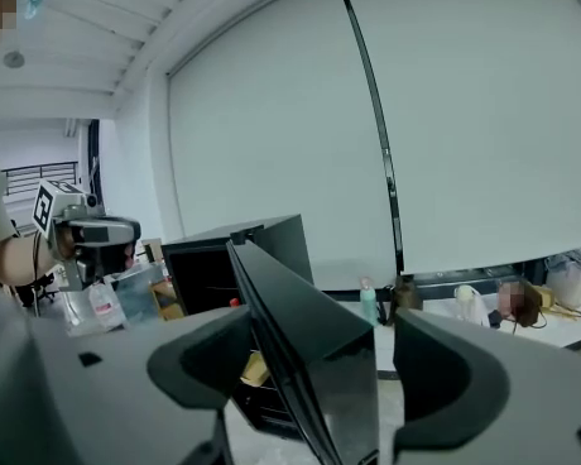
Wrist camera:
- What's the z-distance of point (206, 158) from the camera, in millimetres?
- 1382 mm.
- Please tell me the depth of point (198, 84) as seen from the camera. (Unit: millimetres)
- 1267 mm.
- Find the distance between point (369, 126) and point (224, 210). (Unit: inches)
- 44.5 in.
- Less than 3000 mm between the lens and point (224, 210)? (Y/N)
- Y.
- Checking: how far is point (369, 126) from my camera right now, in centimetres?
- 81.3 cm.
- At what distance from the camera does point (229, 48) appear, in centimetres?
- 106.2 cm.
